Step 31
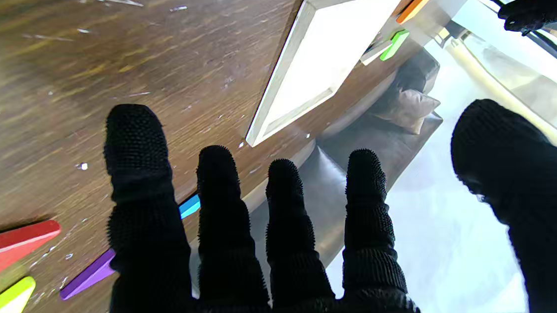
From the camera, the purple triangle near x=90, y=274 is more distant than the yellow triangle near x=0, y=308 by 3 inches.
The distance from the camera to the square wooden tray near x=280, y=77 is 9 inches.
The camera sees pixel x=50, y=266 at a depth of 8 inches.
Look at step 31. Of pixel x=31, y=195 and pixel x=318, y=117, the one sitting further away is pixel x=318, y=117.
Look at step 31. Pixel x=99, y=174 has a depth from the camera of 6 inches.
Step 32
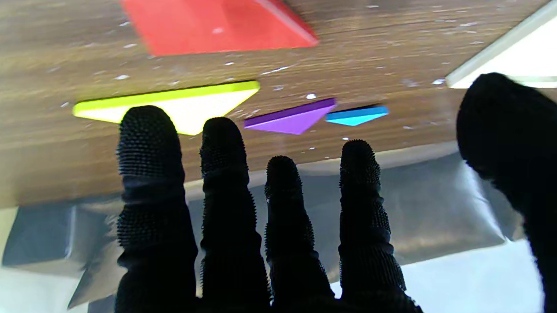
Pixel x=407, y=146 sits 19 inches from the camera.
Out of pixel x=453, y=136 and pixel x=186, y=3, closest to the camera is pixel x=186, y=3.
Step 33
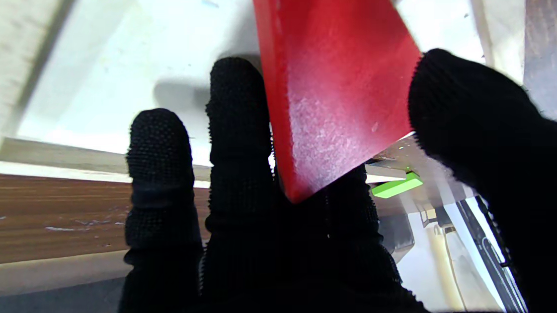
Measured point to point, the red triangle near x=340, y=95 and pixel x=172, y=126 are 2 inches apart.
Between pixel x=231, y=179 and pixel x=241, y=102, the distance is 1 inch.
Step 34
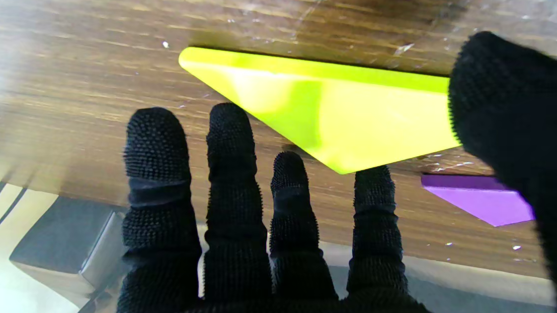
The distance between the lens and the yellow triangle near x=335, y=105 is 4 inches.
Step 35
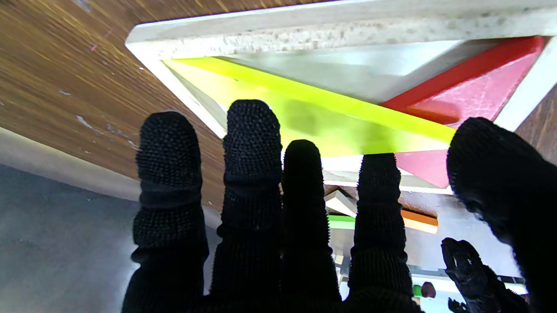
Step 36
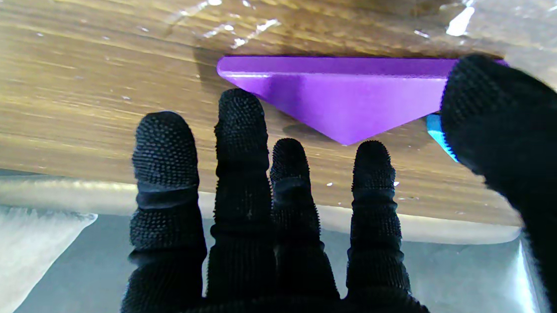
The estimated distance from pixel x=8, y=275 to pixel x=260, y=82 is 14 inches.
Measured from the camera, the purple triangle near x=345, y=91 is 4 inches away.
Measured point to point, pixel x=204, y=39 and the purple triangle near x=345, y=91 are 2 inches apart.
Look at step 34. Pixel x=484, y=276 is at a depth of 13 inches.
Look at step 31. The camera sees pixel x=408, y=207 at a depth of 25 inches.
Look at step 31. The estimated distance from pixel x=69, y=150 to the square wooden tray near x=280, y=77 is 6 inches.
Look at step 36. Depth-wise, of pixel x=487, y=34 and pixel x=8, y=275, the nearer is pixel x=487, y=34.
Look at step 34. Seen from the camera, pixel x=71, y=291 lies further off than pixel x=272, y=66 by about 12 inches.
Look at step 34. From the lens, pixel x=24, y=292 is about 15 inches away.
